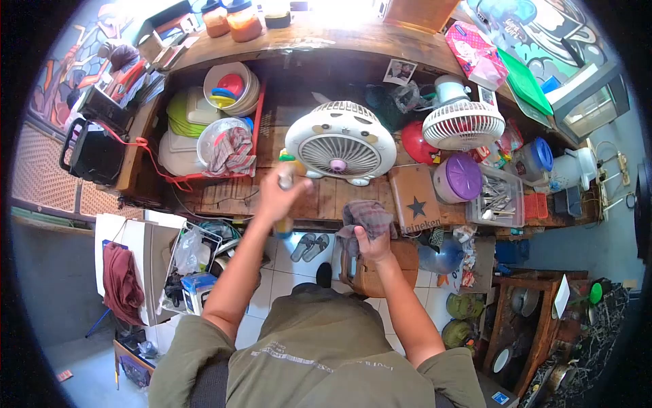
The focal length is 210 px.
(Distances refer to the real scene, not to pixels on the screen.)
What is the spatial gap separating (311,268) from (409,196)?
105.5cm

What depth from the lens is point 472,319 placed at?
122.5 cm

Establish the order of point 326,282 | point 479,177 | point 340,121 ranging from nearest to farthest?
point 340,121 < point 479,177 < point 326,282

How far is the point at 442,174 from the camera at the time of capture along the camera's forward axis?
54.4 centimetres

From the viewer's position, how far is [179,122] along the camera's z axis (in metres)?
0.451

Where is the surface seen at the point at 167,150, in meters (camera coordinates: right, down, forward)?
(-0.475, -0.174, 0.449)

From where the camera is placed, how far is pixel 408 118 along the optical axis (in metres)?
0.617

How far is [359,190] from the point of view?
615 mm

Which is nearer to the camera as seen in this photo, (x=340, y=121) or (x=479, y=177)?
(x=340, y=121)

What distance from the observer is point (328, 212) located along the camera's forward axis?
1.961 ft

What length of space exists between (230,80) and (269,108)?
7.63 inches

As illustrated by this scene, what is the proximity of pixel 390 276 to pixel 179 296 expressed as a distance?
75.9cm

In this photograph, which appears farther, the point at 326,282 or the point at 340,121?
the point at 326,282

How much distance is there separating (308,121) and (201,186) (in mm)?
430

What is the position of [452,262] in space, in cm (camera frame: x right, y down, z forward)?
(75.3, 32.1, 111.1)

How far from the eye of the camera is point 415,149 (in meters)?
0.624

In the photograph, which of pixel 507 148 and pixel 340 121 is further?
pixel 507 148

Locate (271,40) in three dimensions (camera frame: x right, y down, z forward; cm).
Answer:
(-13.2, -37.2, 33.1)

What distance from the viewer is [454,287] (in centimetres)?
127.4

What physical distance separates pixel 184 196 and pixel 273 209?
0.421 meters

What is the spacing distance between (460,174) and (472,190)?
0.206 feet

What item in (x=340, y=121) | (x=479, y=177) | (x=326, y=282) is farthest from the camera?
(x=326, y=282)

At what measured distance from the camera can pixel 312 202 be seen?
0.605 meters
